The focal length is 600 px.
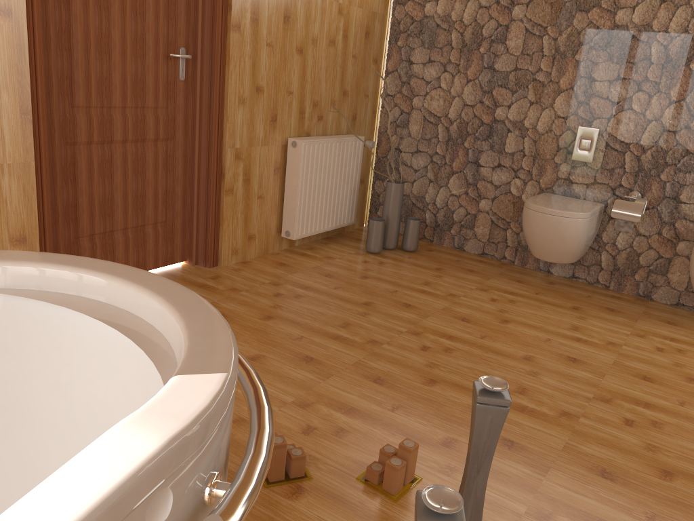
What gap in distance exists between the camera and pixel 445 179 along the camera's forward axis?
4100mm

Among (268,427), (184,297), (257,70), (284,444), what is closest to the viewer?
(268,427)

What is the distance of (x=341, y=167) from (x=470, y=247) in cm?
104

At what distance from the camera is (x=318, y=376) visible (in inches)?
89.9

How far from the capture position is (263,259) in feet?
11.6

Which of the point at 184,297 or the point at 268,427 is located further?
the point at 184,297

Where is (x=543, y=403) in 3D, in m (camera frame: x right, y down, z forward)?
(0.74, 0.54, 2.26)

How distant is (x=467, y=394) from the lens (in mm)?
2265

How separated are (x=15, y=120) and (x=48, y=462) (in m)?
1.49

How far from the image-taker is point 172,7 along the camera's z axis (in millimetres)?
2851

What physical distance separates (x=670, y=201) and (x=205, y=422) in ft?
10.9

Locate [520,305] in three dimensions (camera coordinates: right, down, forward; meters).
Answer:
(0.94, 0.24, 3.25)

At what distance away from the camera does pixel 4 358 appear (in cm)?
122

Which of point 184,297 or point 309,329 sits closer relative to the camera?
point 184,297

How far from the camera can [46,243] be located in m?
2.47

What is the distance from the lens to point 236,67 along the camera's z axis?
10.1 ft

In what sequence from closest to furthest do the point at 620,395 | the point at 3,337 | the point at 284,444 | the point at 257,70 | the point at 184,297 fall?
1. the point at 184,297
2. the point at 3,337
3. the point at 284,444
4. the point at 620,395
5. the point at 257,70

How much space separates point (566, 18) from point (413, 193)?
1.45 metres

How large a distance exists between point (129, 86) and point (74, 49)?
30cm

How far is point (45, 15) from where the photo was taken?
2365 millimetres

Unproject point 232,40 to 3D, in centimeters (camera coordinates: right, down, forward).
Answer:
(-57, -110, 300)

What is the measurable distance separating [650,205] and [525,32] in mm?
1259

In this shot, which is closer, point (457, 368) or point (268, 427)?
point (268, 427)
